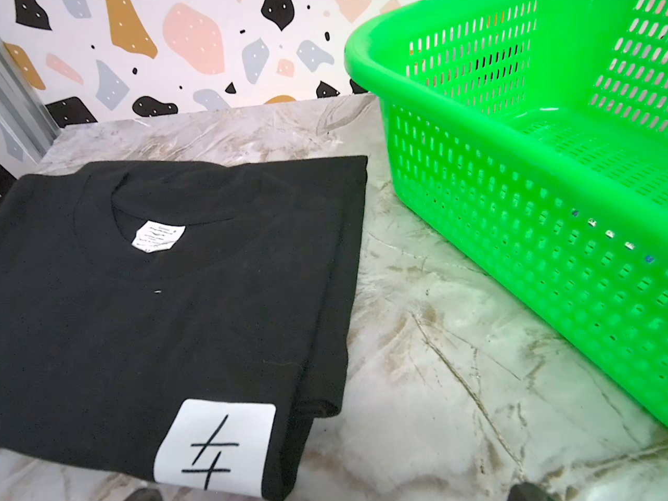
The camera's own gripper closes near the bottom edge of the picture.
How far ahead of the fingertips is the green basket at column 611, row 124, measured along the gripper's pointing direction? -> ~259 millimeters.
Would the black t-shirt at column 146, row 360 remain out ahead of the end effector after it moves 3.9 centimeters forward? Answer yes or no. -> Yes.
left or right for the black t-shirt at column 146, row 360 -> Left.
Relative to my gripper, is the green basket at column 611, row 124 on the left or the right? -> Right.
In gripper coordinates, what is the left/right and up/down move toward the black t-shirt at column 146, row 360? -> Left: 102 millimeters and down: 23 millimeters.
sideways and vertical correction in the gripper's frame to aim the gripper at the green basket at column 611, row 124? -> Right: 228 millimeters and up: 80 millimeters.
